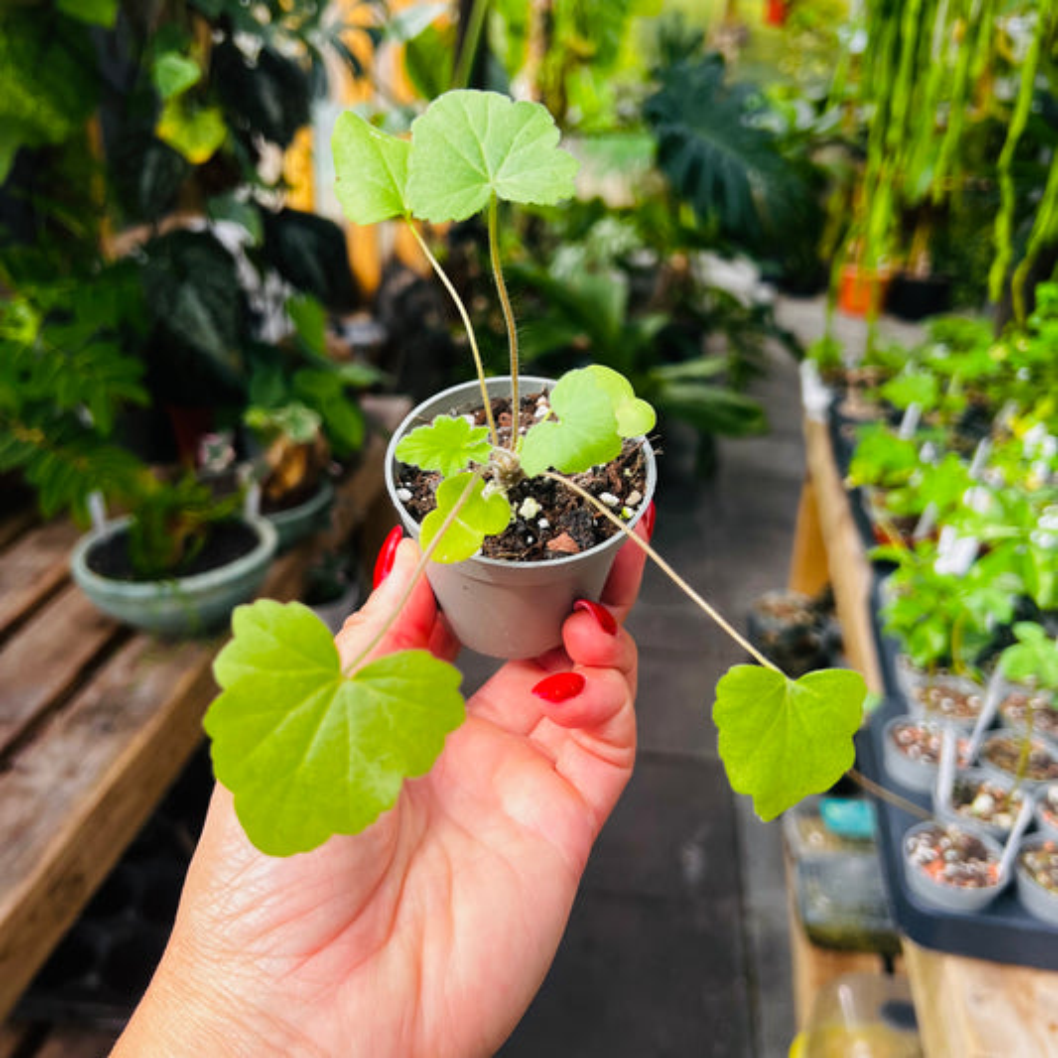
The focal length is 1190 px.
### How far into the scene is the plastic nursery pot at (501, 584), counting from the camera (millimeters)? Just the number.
278

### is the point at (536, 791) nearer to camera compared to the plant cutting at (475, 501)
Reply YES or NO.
NO

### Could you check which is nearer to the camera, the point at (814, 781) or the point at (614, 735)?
point at (814, 781)

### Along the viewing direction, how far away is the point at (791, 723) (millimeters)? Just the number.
234

